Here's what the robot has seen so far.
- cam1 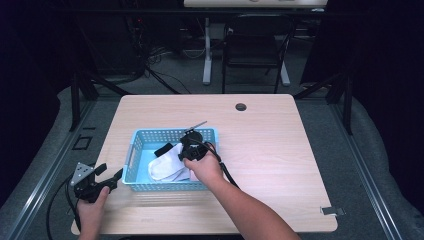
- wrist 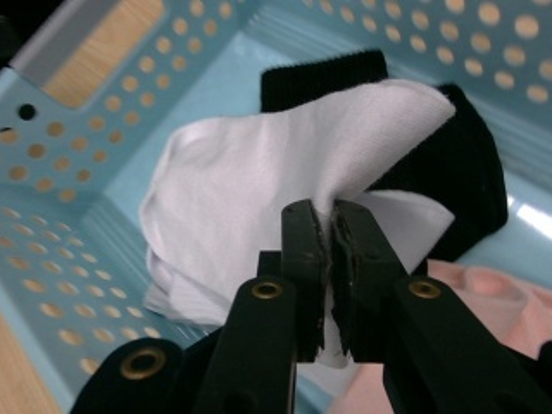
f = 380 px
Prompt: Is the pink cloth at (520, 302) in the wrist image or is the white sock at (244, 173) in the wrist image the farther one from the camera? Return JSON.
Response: {"result": "white sock"}

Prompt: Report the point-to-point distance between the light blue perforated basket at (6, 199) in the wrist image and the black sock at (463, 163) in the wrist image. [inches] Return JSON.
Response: {"result_in": 8.7}

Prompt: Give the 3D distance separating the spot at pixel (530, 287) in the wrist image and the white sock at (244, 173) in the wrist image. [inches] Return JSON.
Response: {"result_in": 5.1}

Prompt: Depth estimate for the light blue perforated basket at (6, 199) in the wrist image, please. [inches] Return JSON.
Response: {"result_in": 7.7}

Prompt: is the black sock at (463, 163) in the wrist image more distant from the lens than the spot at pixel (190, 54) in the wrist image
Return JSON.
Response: {"result": false}

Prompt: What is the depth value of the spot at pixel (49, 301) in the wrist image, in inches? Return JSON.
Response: {"result_in": 5.9}

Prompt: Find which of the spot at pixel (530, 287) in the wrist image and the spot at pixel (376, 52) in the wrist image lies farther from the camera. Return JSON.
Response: {"result": "spot at pixel (376, 52) in the wrist image"}

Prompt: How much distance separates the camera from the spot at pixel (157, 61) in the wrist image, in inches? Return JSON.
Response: {"result_in": 8.7}

